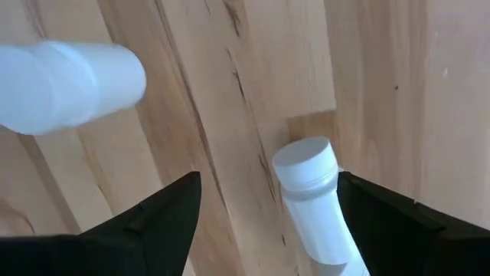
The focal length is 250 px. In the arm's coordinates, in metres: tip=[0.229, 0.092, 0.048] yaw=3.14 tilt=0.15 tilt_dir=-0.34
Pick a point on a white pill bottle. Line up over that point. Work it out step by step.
White pill bottle: at (311, 200)
Where the gripper would land: (279, 136)
Offset right in the image ≈ 0.019 m
Offset up in the image ≈ -0.022 m
Image right, in the arm's axes = (cos(yaw), sin(yaw)) = (cos(3.14), sin(3.14)) = (-1.000, 0.002)
Image up, in the arm's axes = (-sin(yaw), cos(yaw)) = (-0.002, -1.000)
Move = offset right × image right + offset up × image up = 0.019 × (-1.000, 0.002) + (-0.022) × (-0.002, -1.000) = (-0.019, 0.022) m
New position = tip + move = (0.229, 0.092) + (-0.019, 0.022) = (0.210, 0.114) m
Length of the move = √((-0.019)² + 0.022²) = 0.029 m
Lined up before the move (within 0.02 m)? 0.029 ≥ 0.02, so no
